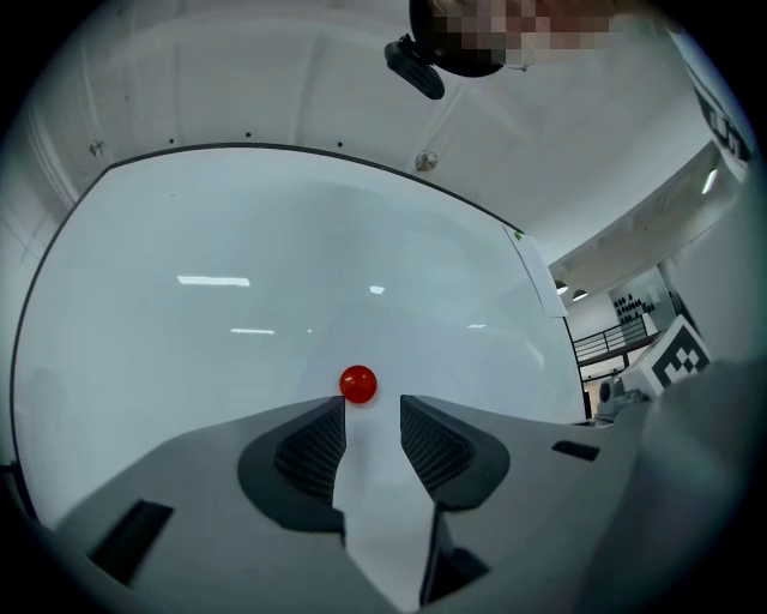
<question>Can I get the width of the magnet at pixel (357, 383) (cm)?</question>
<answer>3.0</answer>
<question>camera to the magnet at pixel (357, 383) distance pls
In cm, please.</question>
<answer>13.6</answer>
